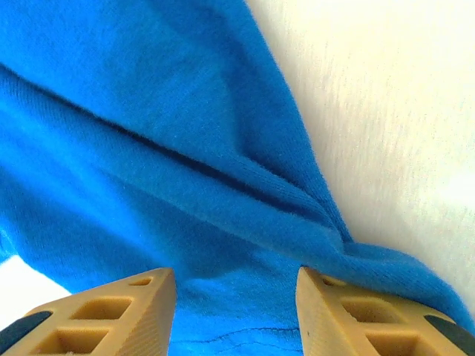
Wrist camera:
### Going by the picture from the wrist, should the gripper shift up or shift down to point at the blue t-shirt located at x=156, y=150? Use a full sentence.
In the wrist camera image, pointing straight at the blue t-shirt requires the gripper to move up.

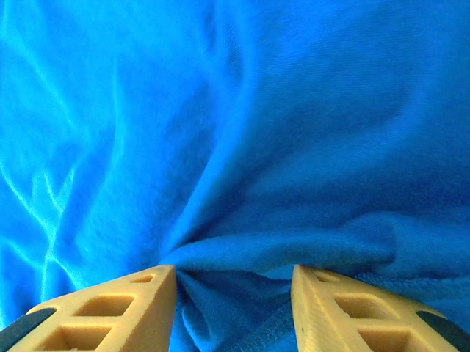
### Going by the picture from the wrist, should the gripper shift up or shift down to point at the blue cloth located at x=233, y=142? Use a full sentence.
In the wrist camera image, pointing straight at the blue cloth requires the gripper to move up.

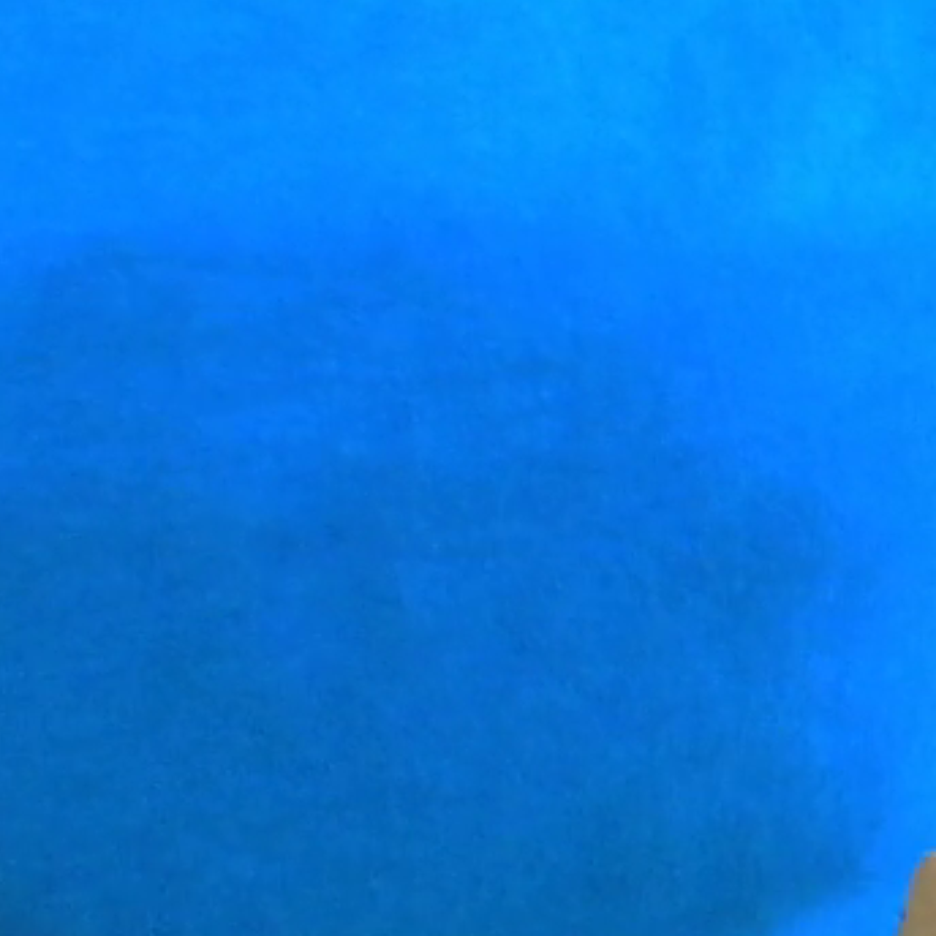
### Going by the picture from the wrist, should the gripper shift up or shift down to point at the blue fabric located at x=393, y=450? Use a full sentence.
In the wrist camera image, pointing straight at the blue fabric requires the gripper to move up.

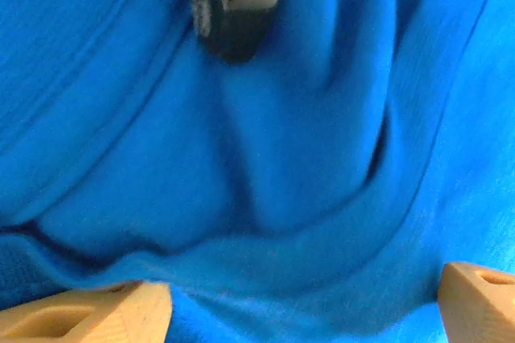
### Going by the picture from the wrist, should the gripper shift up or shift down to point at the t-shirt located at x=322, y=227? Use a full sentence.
In the wrist camera image, pointing straight at the t-shirt requires the gripper to move up.

